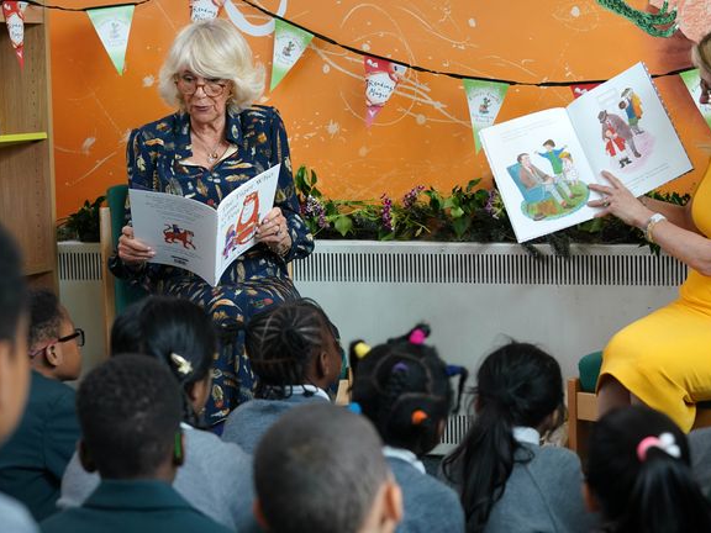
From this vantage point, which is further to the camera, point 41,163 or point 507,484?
point 41,163

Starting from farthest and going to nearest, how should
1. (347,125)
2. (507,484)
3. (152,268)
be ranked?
(347,125) > (152,268) > (507,484)

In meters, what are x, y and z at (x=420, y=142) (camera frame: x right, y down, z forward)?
(0.21, -0.39, 3.66)

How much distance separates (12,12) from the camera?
338 cm

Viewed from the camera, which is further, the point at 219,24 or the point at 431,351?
the point at 219,24

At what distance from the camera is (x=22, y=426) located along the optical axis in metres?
2.12

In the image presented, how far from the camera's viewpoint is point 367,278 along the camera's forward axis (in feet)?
11.7

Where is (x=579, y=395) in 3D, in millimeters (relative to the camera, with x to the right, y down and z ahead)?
(559, 322, 2860)

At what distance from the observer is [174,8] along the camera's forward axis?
3.78 meters

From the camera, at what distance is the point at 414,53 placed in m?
3.61

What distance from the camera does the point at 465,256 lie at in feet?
11.4

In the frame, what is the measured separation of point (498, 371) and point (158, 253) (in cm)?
122

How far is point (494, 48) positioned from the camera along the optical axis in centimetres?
354

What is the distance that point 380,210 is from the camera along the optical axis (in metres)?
3.61

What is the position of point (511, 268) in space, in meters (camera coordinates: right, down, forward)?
(0.47, 0.01, 3.45)

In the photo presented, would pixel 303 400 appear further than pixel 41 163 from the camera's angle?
No

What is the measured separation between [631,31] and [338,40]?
0.91 m

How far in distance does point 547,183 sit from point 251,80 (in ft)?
2.88

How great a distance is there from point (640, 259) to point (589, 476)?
1.79m

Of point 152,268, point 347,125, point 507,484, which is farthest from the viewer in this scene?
point 347,125

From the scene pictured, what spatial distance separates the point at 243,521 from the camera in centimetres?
193

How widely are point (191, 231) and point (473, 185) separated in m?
1.04

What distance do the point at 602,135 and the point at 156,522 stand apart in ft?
5.95
